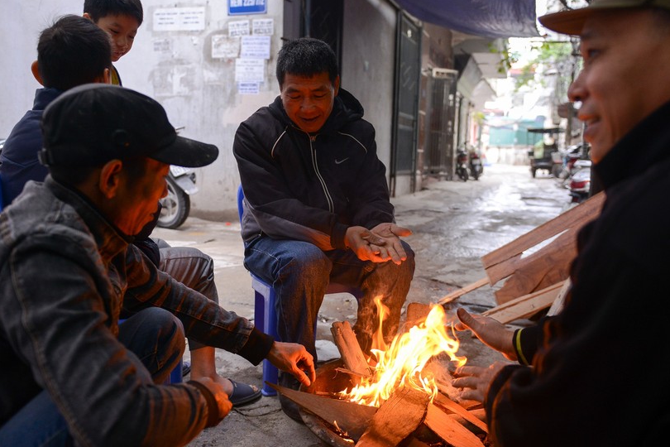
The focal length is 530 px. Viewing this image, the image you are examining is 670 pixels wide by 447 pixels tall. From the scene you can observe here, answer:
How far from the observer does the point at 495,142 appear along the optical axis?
5020 cm

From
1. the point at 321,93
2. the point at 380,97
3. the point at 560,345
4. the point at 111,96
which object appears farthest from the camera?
the point at 380,97

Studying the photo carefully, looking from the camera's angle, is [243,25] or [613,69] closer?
[613,69]

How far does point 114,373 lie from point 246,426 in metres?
1.45

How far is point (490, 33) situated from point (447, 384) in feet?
22.4

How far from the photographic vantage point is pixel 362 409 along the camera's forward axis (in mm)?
1941

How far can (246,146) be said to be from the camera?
282 cm

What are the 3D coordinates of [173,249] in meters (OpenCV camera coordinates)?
(-0.81, 0.13, 2.66)

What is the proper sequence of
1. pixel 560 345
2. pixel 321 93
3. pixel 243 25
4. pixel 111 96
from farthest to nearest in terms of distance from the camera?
pixel 243 25 > pixel 321 93 > pixel 111 96 > pixel 560 345

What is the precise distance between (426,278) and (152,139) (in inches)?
163

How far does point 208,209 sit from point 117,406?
6757 millimetres

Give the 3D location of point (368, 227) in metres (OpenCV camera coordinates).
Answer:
(0.18, 0.02, 2.89)

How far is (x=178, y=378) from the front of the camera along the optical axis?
2.49m

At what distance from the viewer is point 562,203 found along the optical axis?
12876 millimetres

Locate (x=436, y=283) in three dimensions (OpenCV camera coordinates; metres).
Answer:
(0.97, 0.57, 5.01)

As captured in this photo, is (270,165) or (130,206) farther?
(270,165)

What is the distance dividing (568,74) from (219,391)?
2784 centimetres

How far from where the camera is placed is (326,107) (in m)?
2.84

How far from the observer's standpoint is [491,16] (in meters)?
6.96

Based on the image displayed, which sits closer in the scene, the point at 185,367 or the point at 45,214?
the point at 45,214

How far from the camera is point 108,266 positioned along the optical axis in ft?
5.11

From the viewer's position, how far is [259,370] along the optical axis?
10.2 ft

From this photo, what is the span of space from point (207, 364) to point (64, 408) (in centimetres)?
153
